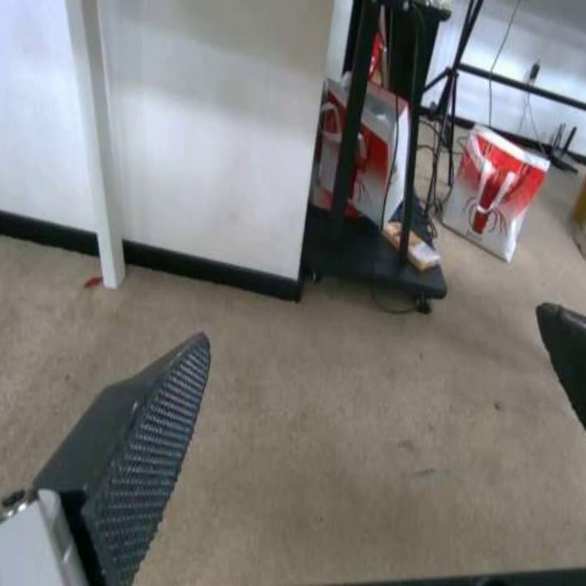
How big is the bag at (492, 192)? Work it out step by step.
Real size ~ 26.8 cm
Edge pixels: (456, 178), (527, 207)
Size in pixels = sqrt((527 - 456)**2 + (207 - 178)**2) = 77 px
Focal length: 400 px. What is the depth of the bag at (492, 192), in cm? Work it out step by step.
Distance from the camera = focal length * real size / size in pixels = 400 * 26.8 / 77 = 139.2 cm
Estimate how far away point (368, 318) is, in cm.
106.8
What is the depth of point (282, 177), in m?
0.904
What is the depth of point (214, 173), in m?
0.897
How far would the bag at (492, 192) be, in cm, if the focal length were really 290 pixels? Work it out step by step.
Distance from the camera = focal length * real size / size in pixels = 290 * 26.8 / 77 = 100.9 cm
